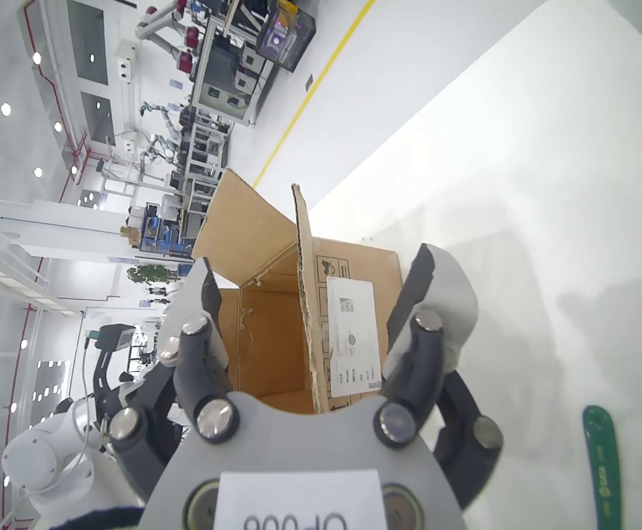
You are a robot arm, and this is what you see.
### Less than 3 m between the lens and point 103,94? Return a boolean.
false

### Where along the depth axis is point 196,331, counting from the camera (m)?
0.084 m

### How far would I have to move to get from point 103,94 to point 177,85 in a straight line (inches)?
90.7 in

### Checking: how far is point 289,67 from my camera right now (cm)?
233.5 cm

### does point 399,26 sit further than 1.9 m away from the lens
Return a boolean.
false

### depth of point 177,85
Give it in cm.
536.3 cm

